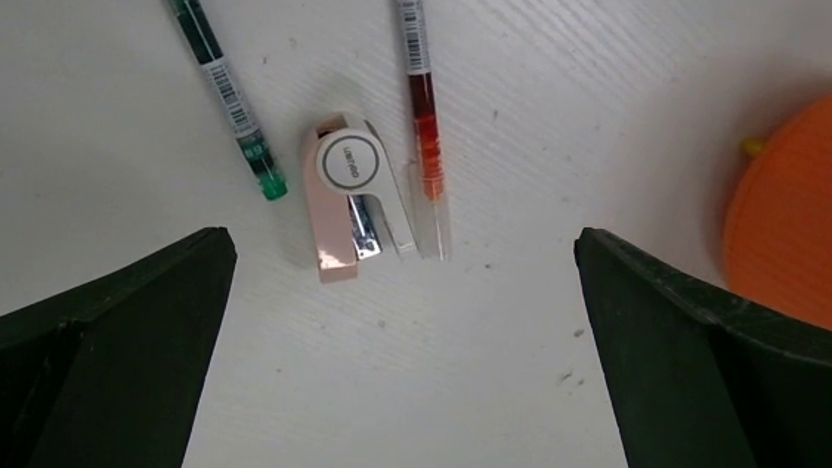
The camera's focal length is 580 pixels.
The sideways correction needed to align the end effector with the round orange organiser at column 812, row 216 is 6 in to the right.
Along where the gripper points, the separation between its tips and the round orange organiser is 2 in.
